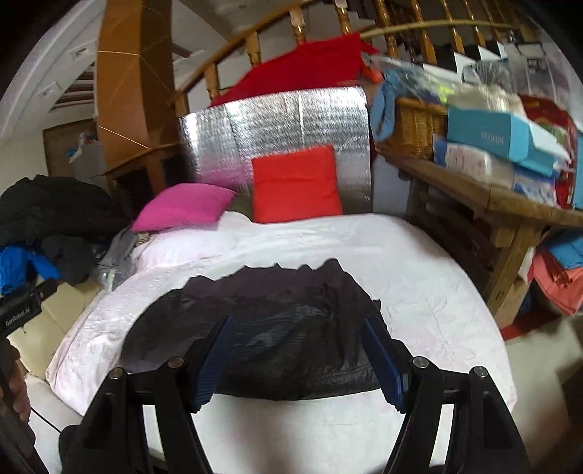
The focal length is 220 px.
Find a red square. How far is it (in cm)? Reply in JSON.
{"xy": [294, 186], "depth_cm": 97.0}
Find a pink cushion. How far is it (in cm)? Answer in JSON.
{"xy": [183, 204], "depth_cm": 76.5}
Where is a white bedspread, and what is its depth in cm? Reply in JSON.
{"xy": [434, 308], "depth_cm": 41.4}
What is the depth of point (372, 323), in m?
0.105
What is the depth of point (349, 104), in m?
0.862
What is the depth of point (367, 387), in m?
0.280
